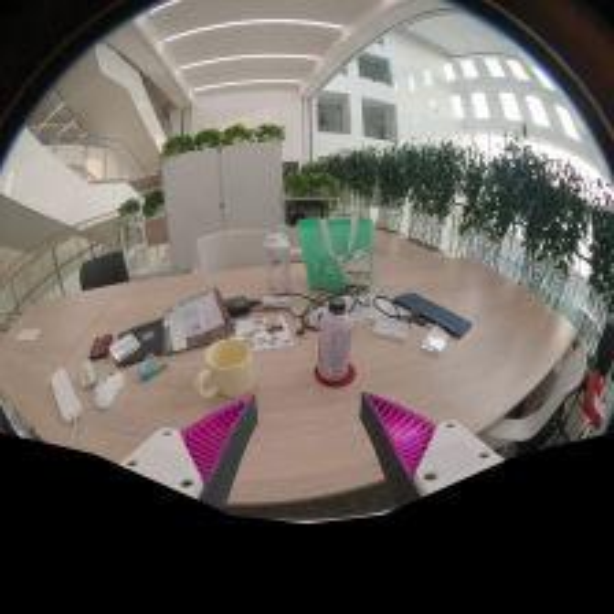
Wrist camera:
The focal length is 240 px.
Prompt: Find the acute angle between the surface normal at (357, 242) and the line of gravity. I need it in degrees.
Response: 85

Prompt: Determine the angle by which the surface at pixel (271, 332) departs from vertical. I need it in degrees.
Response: 89

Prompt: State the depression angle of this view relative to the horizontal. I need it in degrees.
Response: 29

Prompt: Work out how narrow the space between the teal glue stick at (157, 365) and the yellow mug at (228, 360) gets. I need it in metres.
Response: 0.125

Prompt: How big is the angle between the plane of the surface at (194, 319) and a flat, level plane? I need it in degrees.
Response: 14

